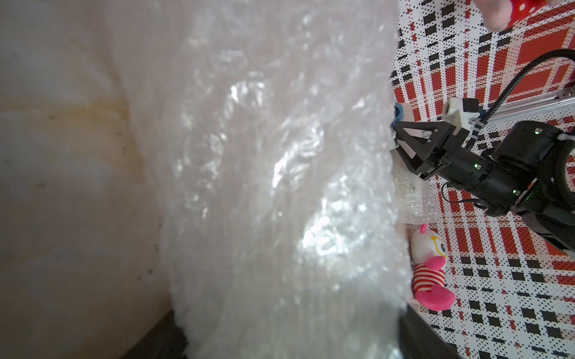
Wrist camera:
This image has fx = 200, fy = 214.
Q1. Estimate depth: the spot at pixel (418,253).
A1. 49.8 centimetres

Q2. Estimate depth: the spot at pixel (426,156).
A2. 32.5 centimetres

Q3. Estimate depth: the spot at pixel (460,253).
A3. 59.7 centimetres

